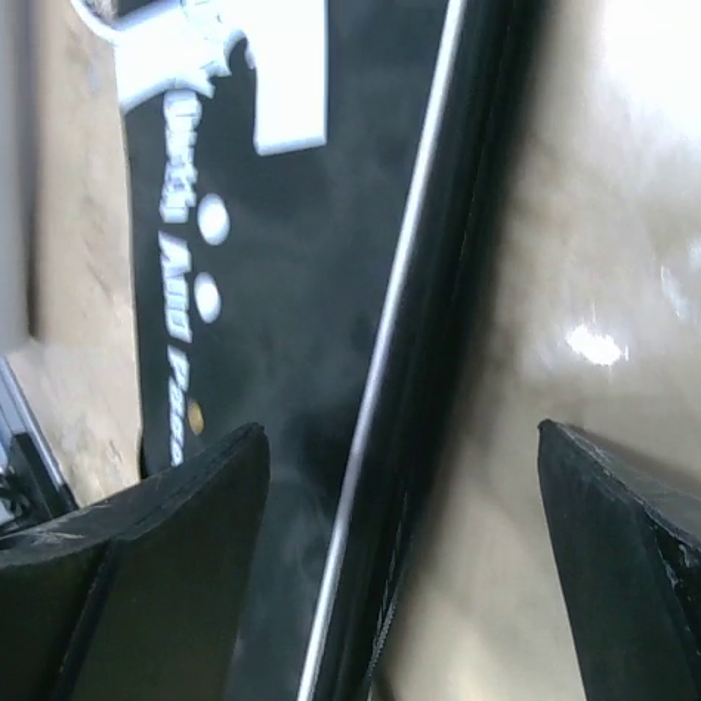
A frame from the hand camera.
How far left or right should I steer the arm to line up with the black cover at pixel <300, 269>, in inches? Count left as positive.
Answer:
1.1
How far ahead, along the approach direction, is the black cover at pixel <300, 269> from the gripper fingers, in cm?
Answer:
3.9
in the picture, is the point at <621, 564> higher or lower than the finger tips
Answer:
lower
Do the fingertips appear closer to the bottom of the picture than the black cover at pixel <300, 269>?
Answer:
yes
